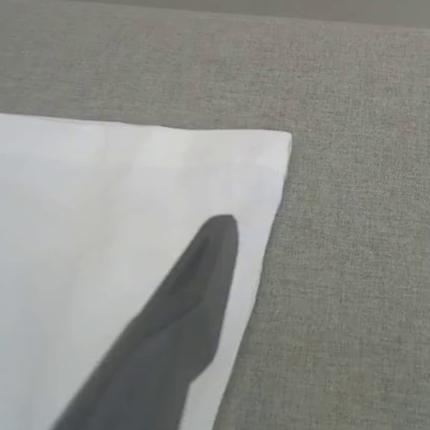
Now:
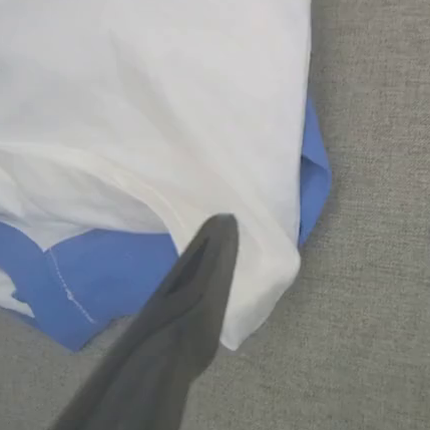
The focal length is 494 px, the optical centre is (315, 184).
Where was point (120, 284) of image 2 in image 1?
out of view
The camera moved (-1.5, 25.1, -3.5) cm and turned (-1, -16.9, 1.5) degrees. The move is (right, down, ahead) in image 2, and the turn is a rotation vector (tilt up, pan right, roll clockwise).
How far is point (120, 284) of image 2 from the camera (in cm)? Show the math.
In image 1: out of view, so can't triangulate
Depth by eye ≈ 19.2 cm
